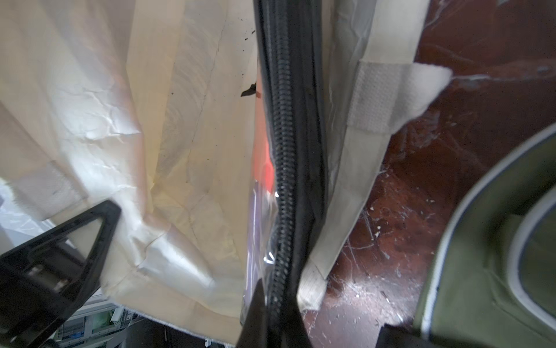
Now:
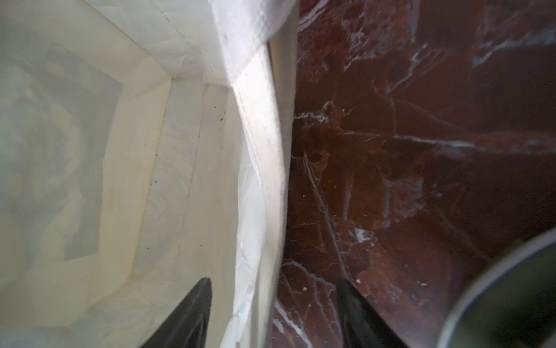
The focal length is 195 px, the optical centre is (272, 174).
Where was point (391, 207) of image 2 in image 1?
[408, 141]
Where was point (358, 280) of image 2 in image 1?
[371, 208]
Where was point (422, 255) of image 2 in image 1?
[432, 177]
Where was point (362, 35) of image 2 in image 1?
out of view
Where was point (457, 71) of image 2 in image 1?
[482, 10]
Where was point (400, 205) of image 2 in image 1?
[416, 138]
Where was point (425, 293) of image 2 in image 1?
[432, 208]
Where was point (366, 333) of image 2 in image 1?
on the gripper
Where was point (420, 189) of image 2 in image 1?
[436, 122]
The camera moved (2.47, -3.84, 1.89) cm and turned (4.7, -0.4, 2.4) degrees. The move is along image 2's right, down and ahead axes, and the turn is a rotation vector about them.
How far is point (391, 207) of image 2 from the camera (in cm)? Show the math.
Match in image 1: (408, 141)
Lens distortion: small
Corrected for the turn = (408, 141) rotated by (-4.7, 0.4, -2.4) degrees = (407, 152)
Disparity in y = 152 - 207 = -55 px
Pixels from centre = 152 - 174 = -22 px
Depth = (focal length · move down - pixels from centre · move ahead) / disparity = (195 · (-3.84) - (-22) · 1.89) / (-55) = (-748.8 - (-41.58)) / (-55) = -707.22 / (-55) = 12.9 cm
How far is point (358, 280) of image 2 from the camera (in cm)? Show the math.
Match in image 1: (371, 208)
Lens distortion: small, but non-square pixels can throw off triangulation
Depth ≈ 15.1 cm
